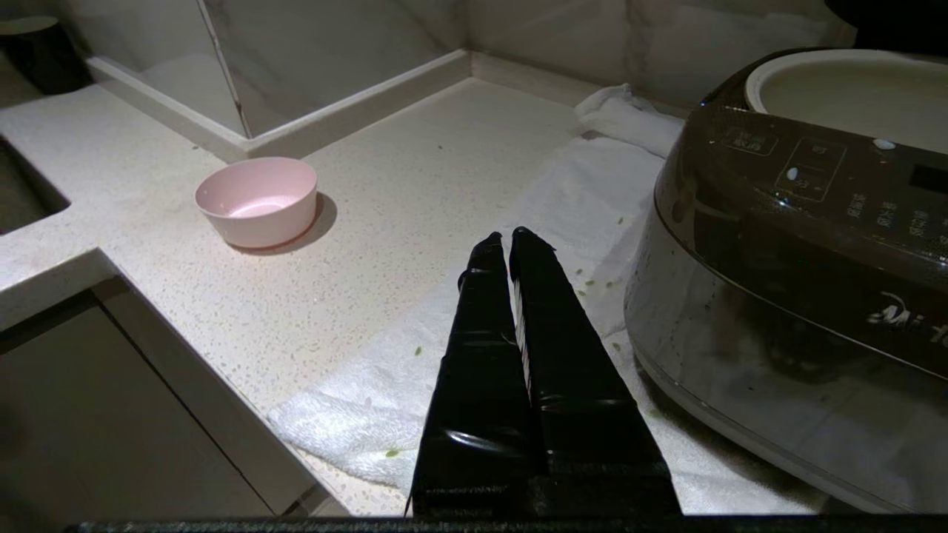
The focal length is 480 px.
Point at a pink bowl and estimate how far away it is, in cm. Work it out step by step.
Pixel: (255, 198)
Edges: (196, 202), (315, 202)
Size in the image = 315 - 196 = 119 px
True size: about 12.1 cm
Depth = focal length * true size / size in the image = 480 * 12.1 / 119 = 48.8 cm
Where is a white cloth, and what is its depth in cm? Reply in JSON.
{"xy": [353, 420], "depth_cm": 33.8}
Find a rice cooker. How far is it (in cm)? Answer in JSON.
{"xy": [788, 287], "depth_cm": 20.3}
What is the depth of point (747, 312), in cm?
22.2
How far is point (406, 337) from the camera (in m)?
0.395
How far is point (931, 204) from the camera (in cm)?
18.3
